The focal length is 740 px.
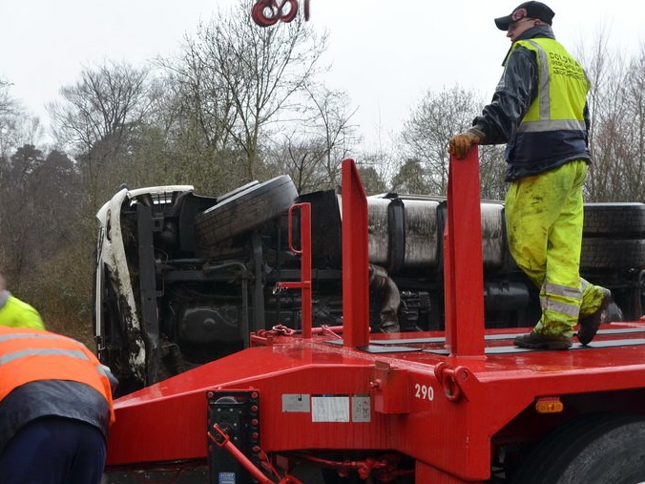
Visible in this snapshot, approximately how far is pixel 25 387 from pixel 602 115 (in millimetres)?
20077

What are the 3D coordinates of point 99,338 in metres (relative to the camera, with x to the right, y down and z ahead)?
(-1.93, 0.83, 6.24)

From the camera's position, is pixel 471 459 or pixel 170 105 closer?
pixel 471 459

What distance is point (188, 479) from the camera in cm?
616

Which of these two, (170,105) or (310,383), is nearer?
(310,383)

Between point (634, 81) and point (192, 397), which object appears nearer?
point (192, 397)

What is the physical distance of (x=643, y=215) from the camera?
6.64m

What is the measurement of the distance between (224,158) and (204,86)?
1.59 metres

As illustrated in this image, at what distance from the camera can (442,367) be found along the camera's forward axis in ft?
8.57

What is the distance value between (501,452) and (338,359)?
873 mm

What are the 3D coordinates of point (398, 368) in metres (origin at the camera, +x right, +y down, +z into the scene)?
(0.29, 0.49, 2.85)

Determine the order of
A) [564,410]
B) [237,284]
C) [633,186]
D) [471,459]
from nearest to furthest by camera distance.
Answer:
[471,459] < [564,410] < [237,284] < [633,186]

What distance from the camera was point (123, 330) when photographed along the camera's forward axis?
6.08m

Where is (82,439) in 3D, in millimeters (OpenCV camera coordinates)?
(-880, 724, 2638)

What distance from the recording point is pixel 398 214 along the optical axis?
629 centimetres

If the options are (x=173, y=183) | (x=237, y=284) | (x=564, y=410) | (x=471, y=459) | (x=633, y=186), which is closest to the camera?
(x=471, y=459)

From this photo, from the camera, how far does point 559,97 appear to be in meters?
3.43

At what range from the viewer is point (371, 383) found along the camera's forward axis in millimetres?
2930

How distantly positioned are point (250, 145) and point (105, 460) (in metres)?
12.9

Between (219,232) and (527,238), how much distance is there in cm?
296

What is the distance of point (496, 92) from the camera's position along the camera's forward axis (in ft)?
10.6

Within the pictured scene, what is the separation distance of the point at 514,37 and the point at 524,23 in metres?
0.08

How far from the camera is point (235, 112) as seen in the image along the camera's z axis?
15.7 metres
